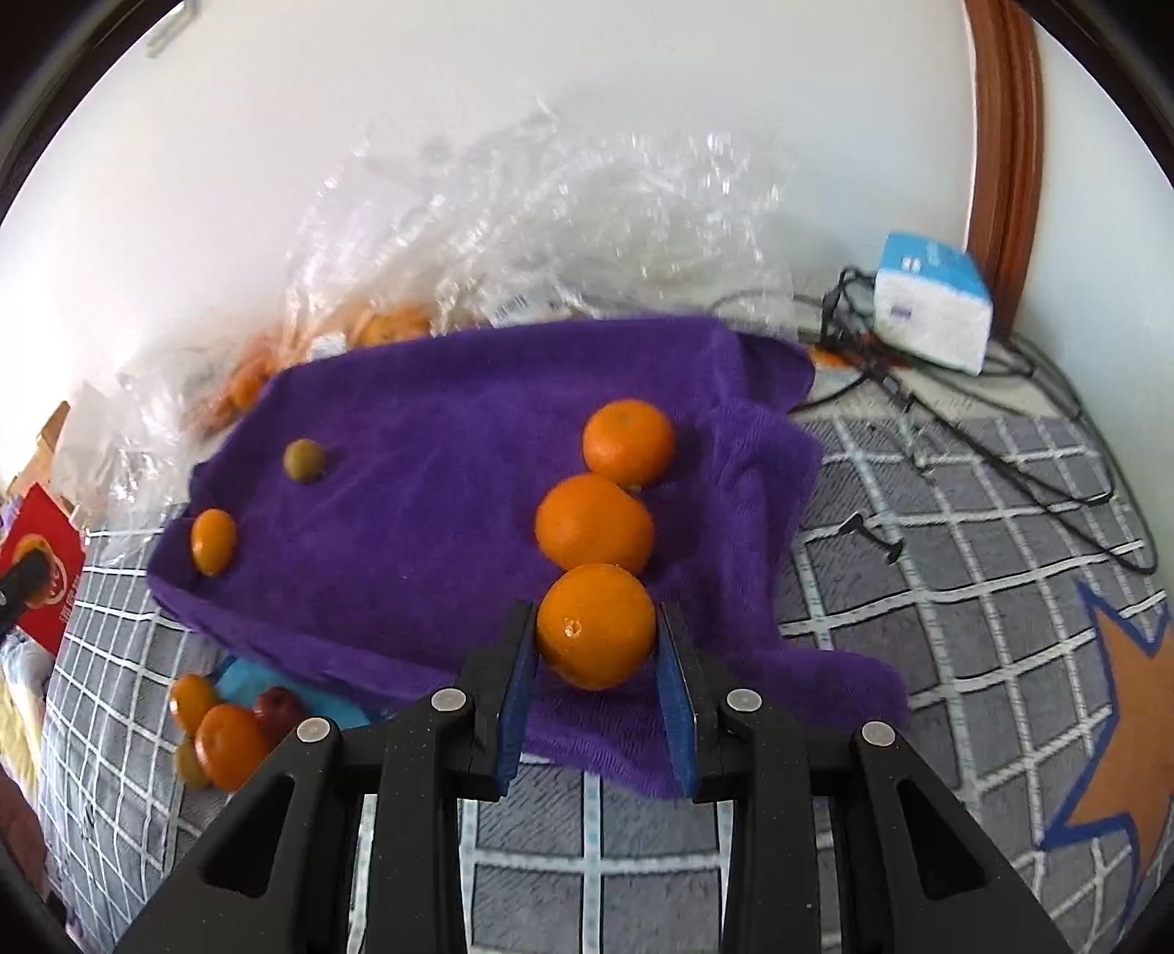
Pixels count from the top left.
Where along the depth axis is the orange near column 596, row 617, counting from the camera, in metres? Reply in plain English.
The estimated depth of the orange near column 596, row 617 from the camera is 0.101 m.
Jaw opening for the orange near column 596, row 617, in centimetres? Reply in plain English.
The span of the orange near column 596, row 617 from edge to edge is 3.0 cm.
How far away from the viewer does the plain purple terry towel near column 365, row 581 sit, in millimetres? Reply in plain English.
The z-distance from the camera to the plain purple terry towel near column 365, row 581 is 187 mm.
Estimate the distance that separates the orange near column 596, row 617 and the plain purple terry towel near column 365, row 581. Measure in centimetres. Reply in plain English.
The distance of the orange near column 596, row 617 from the plain purple terry towel near column 365, row 581 is about 13.7 cm.
